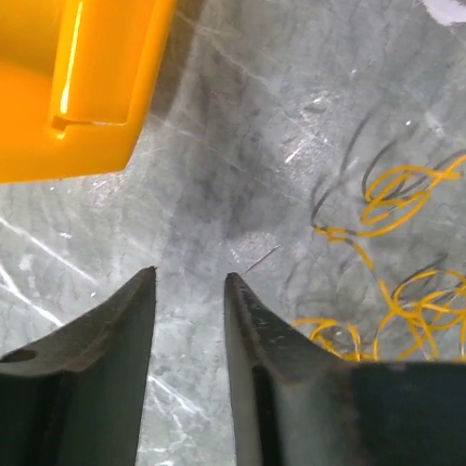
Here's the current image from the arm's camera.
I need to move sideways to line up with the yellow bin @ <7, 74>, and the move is 5.5 centimetres left.
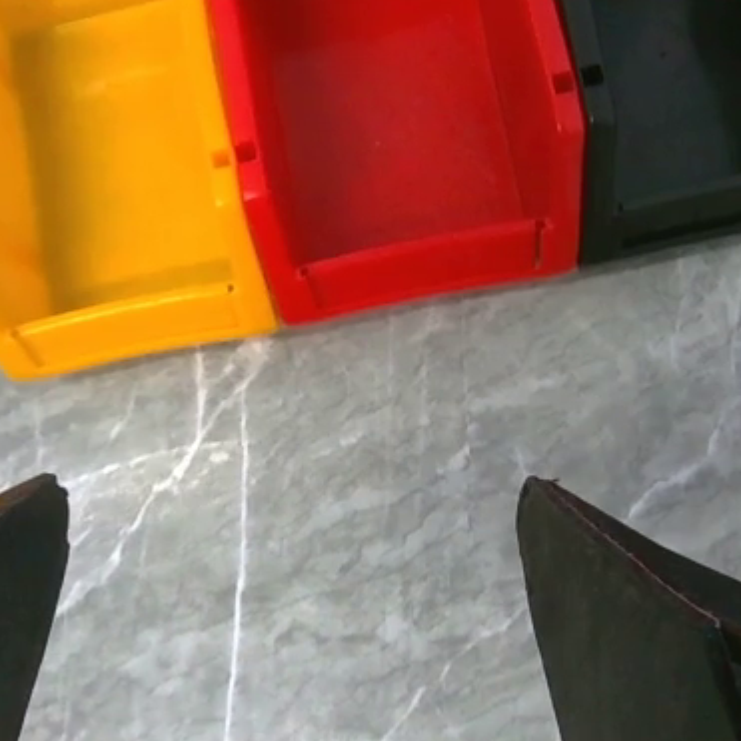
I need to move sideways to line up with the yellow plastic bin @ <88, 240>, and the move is 10.4 centimetres left.
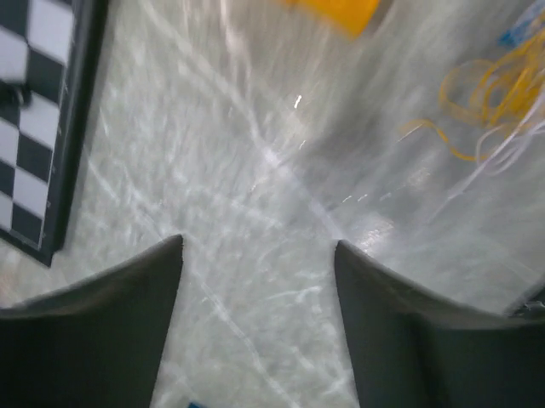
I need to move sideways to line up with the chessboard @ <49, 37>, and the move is 16.0 centimetres left.
